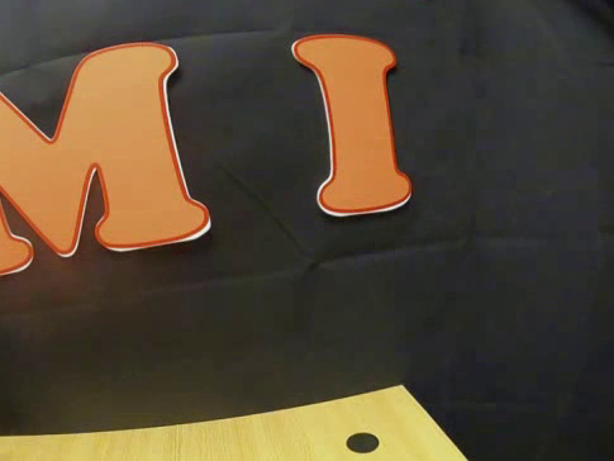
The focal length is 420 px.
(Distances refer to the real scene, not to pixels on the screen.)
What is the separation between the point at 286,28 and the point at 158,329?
0.571m

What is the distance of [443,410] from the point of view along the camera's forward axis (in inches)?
33.51

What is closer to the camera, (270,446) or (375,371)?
(270,446)

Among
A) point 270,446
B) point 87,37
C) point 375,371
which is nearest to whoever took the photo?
point 87,37

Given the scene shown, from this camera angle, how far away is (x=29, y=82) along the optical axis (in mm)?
445

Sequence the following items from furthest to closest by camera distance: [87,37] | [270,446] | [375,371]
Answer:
[375,371] → [270,446] → [87,37]

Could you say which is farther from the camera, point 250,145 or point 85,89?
point 250,145

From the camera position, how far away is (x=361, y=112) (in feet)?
2.049

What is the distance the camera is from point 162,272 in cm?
56.6

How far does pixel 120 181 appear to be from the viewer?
51.0cm

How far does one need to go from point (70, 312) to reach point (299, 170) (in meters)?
0.427

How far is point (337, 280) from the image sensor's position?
671mm

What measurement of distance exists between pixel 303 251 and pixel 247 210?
0.114 m

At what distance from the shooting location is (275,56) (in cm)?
56.5

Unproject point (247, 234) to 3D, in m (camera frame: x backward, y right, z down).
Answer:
(-0.601, -0.087, 0.008)

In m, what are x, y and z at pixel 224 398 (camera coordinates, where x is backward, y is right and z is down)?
(-0.656, -0.131, 0.333)

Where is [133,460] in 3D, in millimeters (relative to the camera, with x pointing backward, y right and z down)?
(-548, -268, 446)

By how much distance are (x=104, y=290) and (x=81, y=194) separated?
0.555ft

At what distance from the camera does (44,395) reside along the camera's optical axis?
54.0 cm

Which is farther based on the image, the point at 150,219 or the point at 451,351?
the point at 451,351

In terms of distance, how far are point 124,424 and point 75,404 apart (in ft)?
0.344

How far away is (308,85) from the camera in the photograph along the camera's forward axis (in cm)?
58.9

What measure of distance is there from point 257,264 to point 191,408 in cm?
32.1
